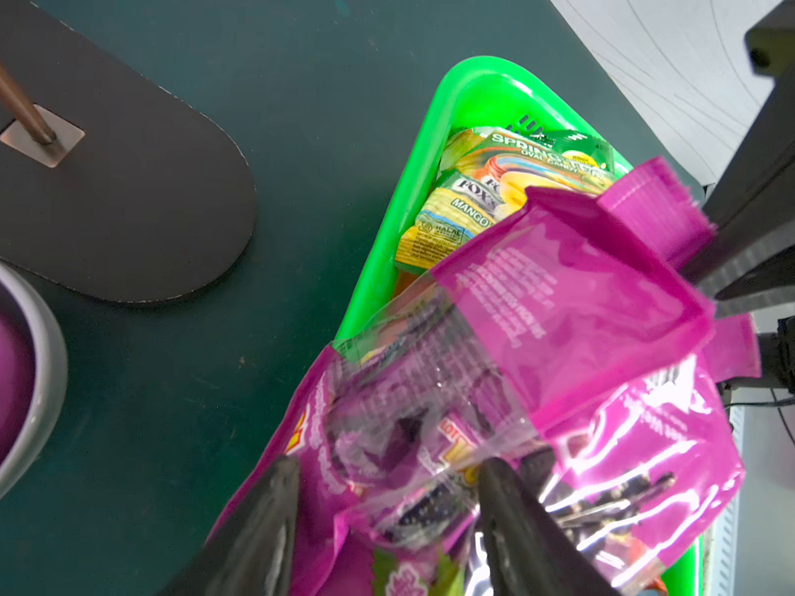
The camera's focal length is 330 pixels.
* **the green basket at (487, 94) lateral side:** right
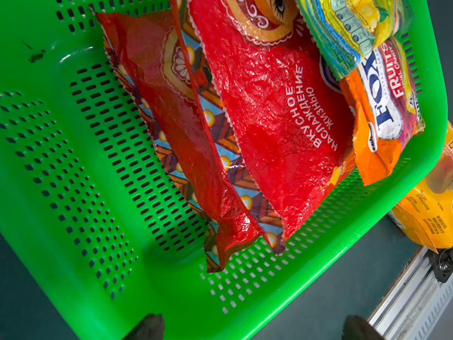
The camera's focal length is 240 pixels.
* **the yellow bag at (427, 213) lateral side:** right
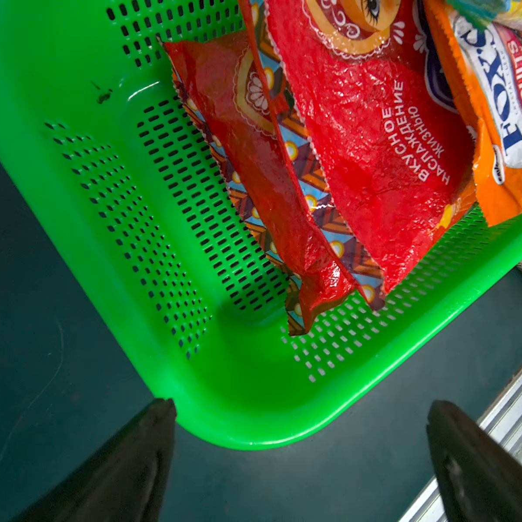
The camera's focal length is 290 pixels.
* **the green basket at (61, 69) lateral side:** left
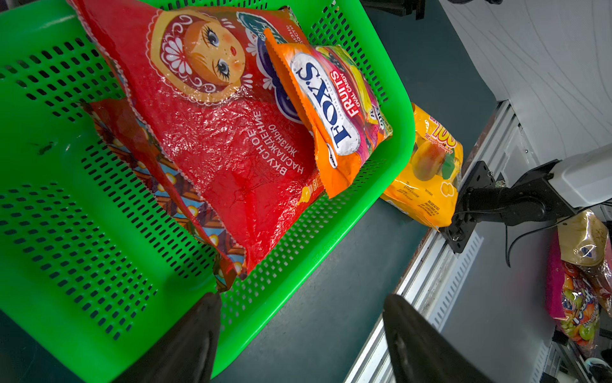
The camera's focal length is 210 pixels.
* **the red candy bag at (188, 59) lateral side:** left
